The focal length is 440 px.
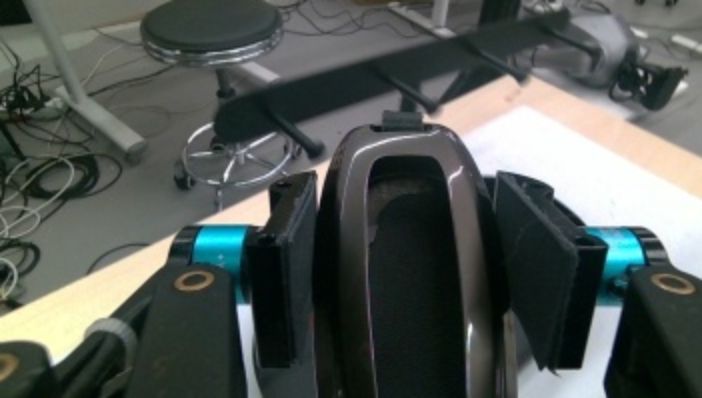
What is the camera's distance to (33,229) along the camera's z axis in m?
1.21

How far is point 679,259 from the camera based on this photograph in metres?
0.38

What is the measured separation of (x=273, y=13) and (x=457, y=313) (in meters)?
1.07

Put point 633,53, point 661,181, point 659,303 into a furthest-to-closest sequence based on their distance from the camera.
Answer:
1. point 633,53
2. point 661,181
3. point 659,303

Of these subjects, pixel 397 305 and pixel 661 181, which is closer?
pixel 397 305

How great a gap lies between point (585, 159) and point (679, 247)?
0.13 m

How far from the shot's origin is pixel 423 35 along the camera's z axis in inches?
85.61

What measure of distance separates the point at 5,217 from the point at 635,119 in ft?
7.24

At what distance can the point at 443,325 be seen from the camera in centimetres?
8.8

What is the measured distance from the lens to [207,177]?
1.36 metres

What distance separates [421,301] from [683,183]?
524mm

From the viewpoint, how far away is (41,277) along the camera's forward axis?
3.647ft

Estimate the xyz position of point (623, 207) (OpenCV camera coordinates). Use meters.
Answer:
(0.274, 0.008, 0.424)

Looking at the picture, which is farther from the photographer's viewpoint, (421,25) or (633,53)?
(421,25)

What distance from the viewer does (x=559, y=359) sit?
0.07 metres

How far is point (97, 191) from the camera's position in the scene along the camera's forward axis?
132.7 centimetres

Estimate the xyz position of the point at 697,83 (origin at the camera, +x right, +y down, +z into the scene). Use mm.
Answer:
(1629, -546, 1967)

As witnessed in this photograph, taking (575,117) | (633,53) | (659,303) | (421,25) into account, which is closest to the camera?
(659,303)

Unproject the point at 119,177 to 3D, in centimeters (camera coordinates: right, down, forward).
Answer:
(-71.8, -6.8, 137.2)

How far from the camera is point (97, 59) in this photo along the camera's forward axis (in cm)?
190.3

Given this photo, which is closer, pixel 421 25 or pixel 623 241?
pixel 623 241

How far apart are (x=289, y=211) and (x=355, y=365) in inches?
1.28

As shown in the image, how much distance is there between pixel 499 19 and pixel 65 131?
146.6 centimetres
